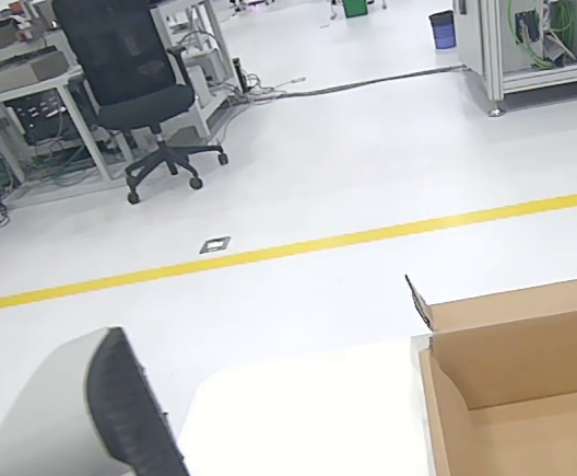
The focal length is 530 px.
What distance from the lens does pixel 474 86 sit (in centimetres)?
342.9

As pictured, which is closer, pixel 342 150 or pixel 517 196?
pixel 517 196

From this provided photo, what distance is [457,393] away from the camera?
35.7 centimetres

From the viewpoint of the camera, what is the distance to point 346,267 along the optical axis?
2000 mm

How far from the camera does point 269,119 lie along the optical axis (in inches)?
154.68

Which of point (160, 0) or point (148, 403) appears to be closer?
point (148, 403)

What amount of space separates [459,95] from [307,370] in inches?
125.17

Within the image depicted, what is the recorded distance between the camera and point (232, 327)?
6.166 ft

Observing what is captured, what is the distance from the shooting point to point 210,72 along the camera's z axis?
4305 millimetres

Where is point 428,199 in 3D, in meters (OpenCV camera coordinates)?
(0.606, -0.174, 2.296)

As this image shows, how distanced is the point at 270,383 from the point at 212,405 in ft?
0.177

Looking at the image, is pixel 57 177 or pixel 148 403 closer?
pixel 148 403

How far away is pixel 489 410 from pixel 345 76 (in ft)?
13.798

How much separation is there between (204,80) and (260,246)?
2.021 meters

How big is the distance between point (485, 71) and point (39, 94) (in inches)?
119.72

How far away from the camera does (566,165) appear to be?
7.314ft

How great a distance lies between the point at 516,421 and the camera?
0.343 meters

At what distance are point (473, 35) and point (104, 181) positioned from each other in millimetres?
2437

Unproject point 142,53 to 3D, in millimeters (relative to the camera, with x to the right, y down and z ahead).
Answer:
(-755, -959, 3206)

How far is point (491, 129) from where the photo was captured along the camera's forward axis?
9.076ft

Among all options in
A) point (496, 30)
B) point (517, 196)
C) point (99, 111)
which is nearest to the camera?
point (517, 196)

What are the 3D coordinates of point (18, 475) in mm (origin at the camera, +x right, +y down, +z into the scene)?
(-45, 38, 88)

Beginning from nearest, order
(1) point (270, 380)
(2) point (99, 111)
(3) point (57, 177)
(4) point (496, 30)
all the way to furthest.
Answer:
(1) point (270, 380), (4) point (496, 30), (2) point (99, 111), (3) point (57, 177)
